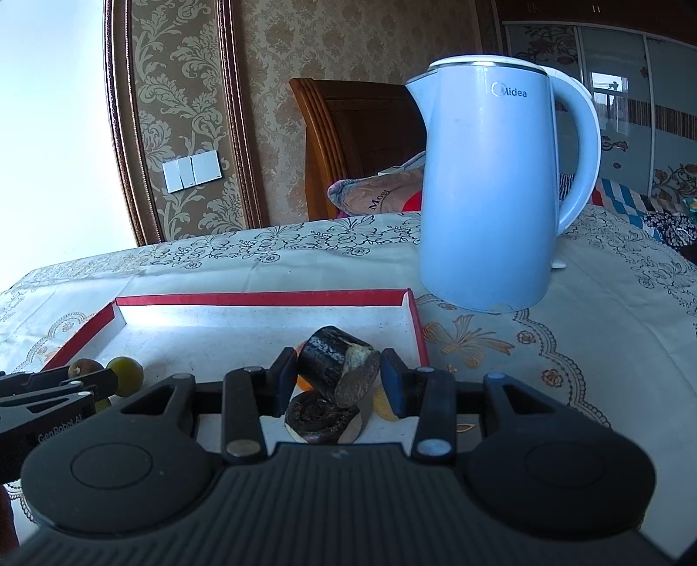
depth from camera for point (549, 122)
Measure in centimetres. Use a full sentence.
In camera coordinates, point (549, 122) has a depth of 21.8 cm.

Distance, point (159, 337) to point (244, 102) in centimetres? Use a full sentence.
Going straight from point (159, 337) to point (244, 102) covers 89.0 cm.

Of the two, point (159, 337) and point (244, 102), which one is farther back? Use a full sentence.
Depth comparison of point (159, 337) and point (244, 102): the farther is point (244, 102).

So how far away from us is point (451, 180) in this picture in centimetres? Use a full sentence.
Seen from the camera, point (451, 180) lies at a depth of 26.7 cm.

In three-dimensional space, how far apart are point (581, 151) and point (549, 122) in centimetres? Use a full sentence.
Going straight from point (581, 151) to point (549, 122) covers 7.9 cm.

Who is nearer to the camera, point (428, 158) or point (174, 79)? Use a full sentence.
Of point (428, 158) and point (174, 79), the one in front from the camera's view is point (428, 158).

